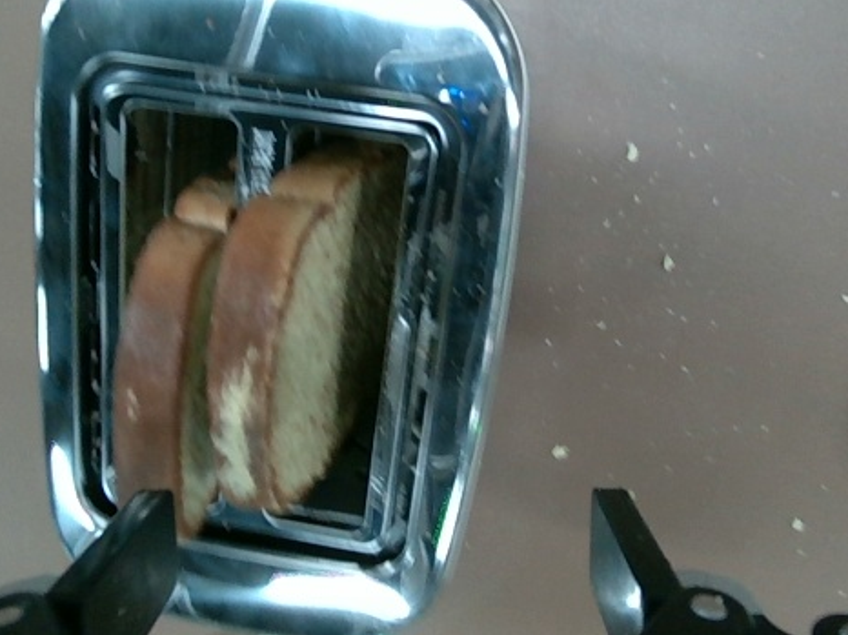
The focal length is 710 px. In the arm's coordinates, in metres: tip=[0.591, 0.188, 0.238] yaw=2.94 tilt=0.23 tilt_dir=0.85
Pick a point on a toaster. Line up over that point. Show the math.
Toaster: at (279, 2)
Where the gripper would land: (420, 374)
Error right in the picture: about -0.036 m
Error up in the picture: about 0.113 m
Picture right, in the arm's axes = (cos(yaw), sin(yaw)) = (cos(2.94), sin(2.94)) = (-0.980, 0.200)
Picture up, in the arm's axes = (-sin(yaw), cos(yaw)) = (-0.200, -0.980)
Move = error right * picture right + error up * picture up = -0.036 * (-0.980, 0.200) + 0.113 * (-0.200, -0.980) = (0.013, -0.118) m
New position = tip + move = (0.591, 0.188) + (0.013, -0.118) = (0.604, 0.070) m
Distance to move = sqrt(0.013^2 + (-0.118)^2) = 0.119 m
Lined up before moving (within 0.02 m)? 0.119 >= 0.02, so no
